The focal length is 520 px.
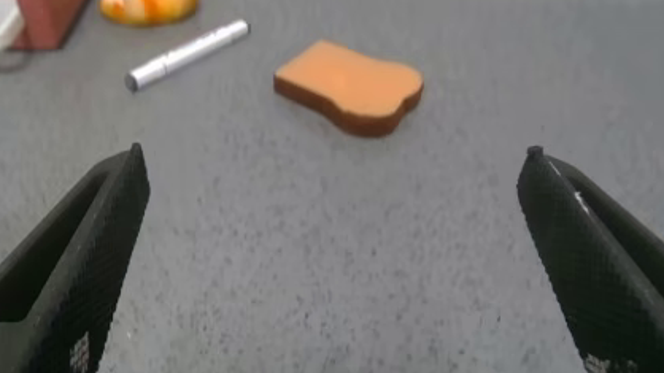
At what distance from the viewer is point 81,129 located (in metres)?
0.41

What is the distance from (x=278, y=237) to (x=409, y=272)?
88mm

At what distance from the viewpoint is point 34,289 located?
0.249ft

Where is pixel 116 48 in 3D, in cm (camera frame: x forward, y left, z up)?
(50.1, 21.6, 13.8)

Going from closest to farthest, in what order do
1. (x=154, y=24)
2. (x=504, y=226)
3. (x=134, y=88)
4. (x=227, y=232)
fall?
(x=227, y=232), (x=504, y=226), (x=134, y=88), (x=154, y=24)

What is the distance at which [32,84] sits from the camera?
0.45 m

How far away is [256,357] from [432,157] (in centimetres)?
21.7

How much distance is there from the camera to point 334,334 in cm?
29.8

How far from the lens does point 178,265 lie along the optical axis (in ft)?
1.06

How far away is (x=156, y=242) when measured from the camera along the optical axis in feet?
1.09

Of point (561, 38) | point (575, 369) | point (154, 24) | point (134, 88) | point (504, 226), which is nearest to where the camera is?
point (575, 369)

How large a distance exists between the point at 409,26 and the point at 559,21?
0.18 metres

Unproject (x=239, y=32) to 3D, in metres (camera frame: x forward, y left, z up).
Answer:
(0.524, 0.096, 0.158)

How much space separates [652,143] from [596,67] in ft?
0.40

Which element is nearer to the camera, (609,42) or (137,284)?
(137,284)

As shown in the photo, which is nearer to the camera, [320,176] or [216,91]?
[320,176]

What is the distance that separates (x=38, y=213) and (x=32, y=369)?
1.074 feet

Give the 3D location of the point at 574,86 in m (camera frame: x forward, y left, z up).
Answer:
(0.514, -0.233, 0.096)

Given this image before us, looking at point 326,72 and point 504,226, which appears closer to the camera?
point 504,226

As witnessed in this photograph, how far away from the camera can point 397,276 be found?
33.1 cm

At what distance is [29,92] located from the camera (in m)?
0.44

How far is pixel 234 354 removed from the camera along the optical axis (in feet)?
0.93

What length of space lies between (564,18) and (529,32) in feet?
0.22
